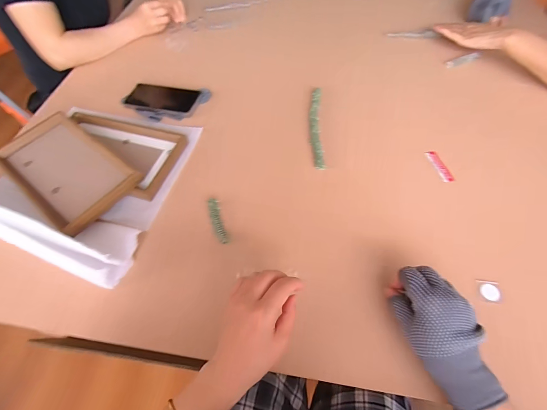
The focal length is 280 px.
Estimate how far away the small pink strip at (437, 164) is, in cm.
51.3
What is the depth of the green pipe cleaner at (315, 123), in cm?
56.9
